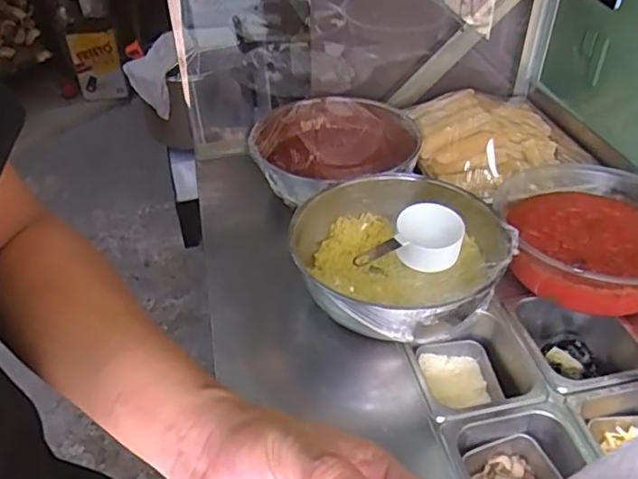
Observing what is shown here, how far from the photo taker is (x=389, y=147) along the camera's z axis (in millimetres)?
1135

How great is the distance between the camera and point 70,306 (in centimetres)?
37.7

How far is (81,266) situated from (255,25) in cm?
139.2

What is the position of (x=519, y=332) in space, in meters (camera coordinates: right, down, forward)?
(0.283, 0.131, 0.804)

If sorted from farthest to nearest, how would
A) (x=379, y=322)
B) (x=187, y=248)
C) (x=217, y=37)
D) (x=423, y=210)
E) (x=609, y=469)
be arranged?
(x=187, y=248)
(x=217, y=37)
(x=423, y=210)
(x=379, y=322)
(x=609, y=469)

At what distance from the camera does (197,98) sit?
185.0 centimetres

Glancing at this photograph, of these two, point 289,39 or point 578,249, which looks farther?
point 289,39

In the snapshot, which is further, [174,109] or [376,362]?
[174,109]

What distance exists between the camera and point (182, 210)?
2087 millimetres

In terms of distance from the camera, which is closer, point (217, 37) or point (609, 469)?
point (609, 469)

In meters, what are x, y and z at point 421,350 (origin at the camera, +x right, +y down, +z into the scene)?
(0.157, 0.169, 0.871)

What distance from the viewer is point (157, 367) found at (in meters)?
0.354

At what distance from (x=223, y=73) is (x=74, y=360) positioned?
1.528 metres

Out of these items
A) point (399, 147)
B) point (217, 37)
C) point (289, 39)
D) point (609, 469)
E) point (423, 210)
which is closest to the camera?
point (609, 469)

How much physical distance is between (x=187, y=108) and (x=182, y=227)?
1.513 feet

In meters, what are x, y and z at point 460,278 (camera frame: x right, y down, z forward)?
(0.197, 0.055, 0.791)

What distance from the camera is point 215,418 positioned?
0.320m

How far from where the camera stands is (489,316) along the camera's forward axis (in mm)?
847

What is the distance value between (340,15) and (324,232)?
2.899ft

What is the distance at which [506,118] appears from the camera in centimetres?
114.5

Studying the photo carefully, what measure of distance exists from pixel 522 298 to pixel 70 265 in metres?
0.665

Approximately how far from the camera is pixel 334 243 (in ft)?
3.045

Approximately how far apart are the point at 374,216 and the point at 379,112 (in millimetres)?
286
